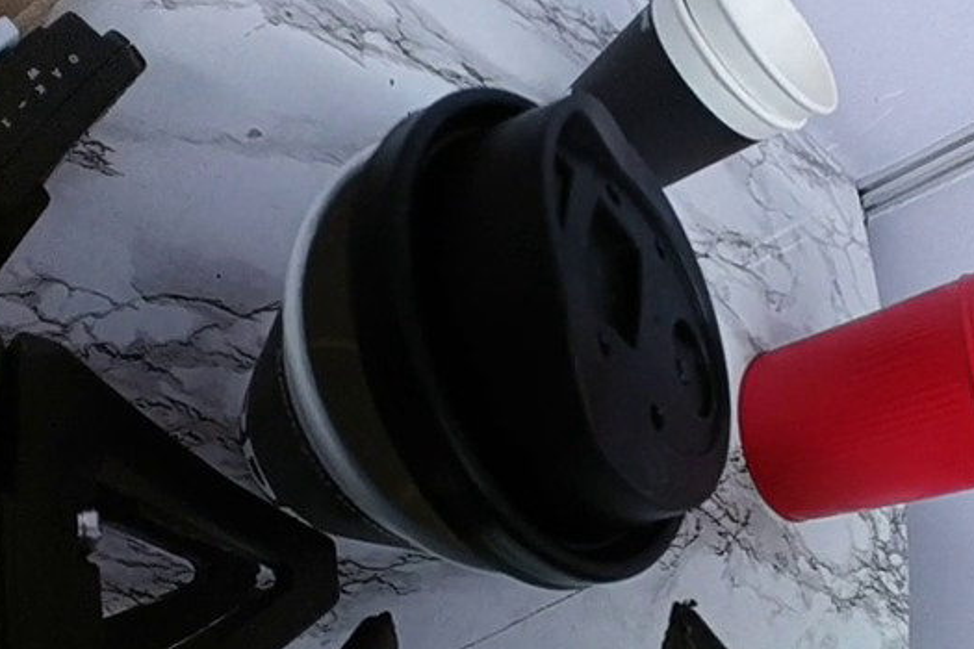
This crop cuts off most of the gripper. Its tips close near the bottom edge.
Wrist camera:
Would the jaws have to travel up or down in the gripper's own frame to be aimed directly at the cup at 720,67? up
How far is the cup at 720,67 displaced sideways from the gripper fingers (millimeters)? right: 73 millimeters
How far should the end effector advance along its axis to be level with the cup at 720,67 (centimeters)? 17.3 centimeters
